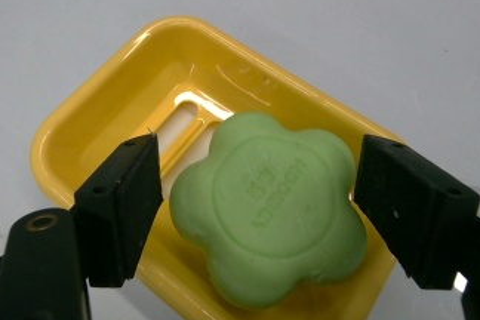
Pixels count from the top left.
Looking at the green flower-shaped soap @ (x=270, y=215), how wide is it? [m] 0.054 metres
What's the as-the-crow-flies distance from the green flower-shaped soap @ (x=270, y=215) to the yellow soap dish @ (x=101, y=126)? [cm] 8.3 centimetres
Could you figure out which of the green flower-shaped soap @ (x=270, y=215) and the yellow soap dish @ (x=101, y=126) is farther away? the yellow soap dish
